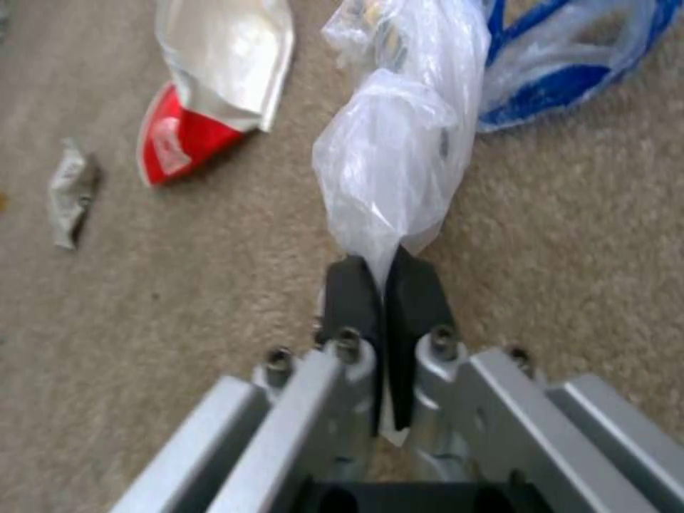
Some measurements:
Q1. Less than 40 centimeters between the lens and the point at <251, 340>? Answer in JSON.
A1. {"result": true}

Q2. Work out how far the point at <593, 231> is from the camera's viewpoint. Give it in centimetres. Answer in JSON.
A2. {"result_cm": 13.3}

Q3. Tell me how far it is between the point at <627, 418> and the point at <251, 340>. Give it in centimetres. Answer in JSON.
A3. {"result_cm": 16.2}

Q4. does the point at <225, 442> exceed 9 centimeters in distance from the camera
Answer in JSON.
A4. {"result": false}

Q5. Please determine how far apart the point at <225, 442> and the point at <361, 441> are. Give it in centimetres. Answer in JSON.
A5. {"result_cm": 4.0}

